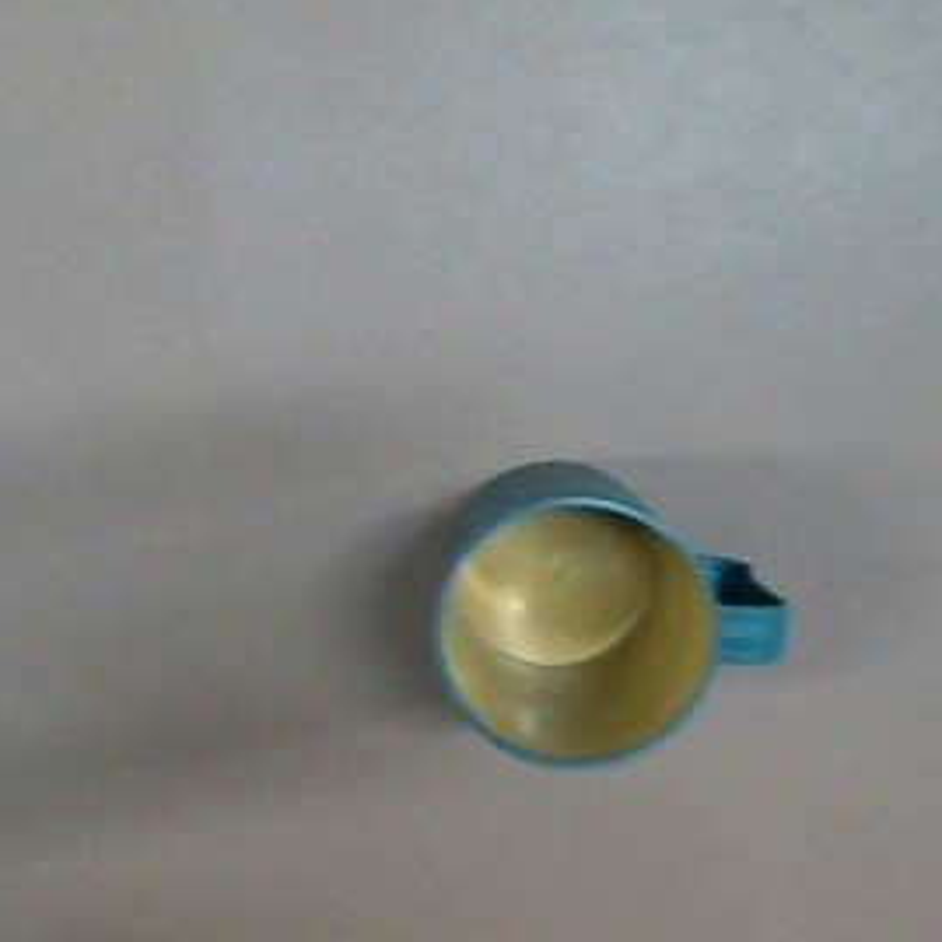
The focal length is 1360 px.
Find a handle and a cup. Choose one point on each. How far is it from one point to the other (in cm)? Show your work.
Handle: at (747, 611), depth ~ 40.8 cm
Cup: at (586, 628), depth ~ 48.9 cm
Gap in the image plane ~ 4.1 cm
Depth gap = 48.9 - 40.8 = 8.1 cm
Distance = sqrt(gap in the image plane**2 + depth gap**2) = sqrt(4.1**2 + 8.1**2) = 9.1 cm
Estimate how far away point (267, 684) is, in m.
0.500
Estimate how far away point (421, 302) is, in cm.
46.2
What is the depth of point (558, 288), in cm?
46.0
